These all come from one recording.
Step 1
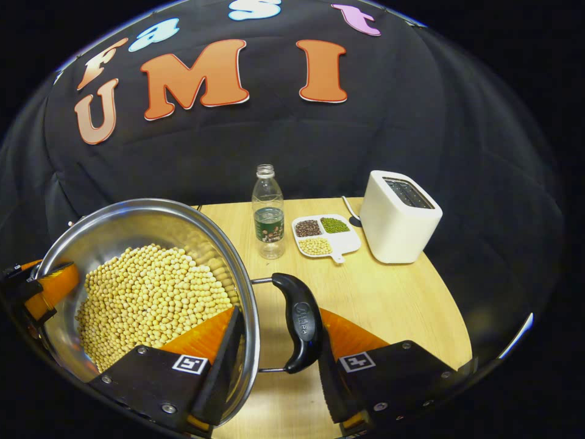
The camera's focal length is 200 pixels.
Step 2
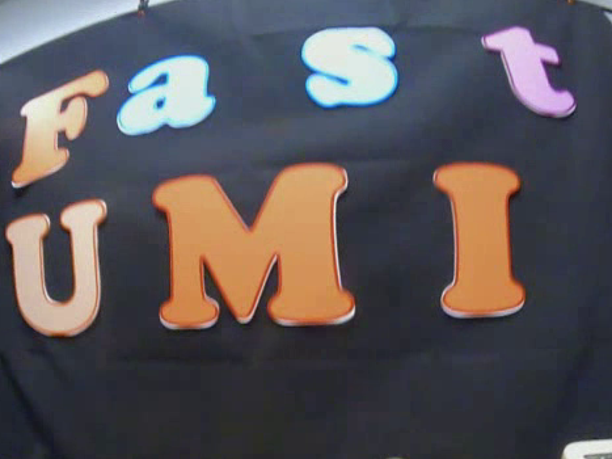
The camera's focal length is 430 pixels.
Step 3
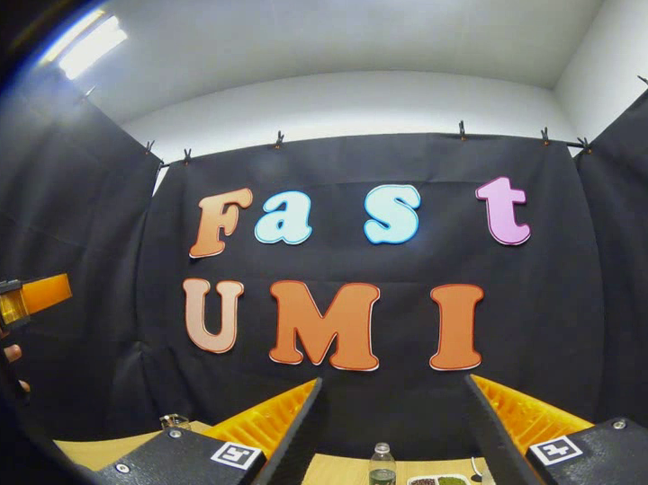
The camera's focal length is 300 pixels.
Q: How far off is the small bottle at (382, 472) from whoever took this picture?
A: 15.8 inches.
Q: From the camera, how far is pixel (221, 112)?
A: 71.6 inches.
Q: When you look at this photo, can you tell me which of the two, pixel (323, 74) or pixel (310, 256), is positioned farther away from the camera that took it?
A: Pixel (323, 74).
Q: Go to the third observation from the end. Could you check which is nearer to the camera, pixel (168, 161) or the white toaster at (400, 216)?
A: The white toaster at (400, 216).
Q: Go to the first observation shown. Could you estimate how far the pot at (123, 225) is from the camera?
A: 6.7 inches.
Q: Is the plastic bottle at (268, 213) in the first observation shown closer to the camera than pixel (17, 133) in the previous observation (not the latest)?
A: Yes.
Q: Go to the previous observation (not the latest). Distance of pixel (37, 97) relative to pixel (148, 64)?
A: 11.3 inches.
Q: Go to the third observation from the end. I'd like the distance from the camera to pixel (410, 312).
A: 11.3 inches.
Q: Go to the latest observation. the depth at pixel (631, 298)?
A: 16.0 inches.
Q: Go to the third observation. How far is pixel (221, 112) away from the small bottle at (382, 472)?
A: 90.9 inches.
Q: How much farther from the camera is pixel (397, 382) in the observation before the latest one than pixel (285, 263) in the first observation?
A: 9.2 inches.
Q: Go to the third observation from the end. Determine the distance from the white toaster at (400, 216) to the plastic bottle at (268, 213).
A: 9.9 inches.
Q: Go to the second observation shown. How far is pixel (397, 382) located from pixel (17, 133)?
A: 39.3 inches.
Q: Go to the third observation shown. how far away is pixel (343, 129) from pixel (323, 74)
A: 26.2 inches.
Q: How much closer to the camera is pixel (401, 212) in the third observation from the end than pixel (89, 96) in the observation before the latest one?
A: 17.5 inches.
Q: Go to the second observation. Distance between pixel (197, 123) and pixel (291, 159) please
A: 7.7 inches.
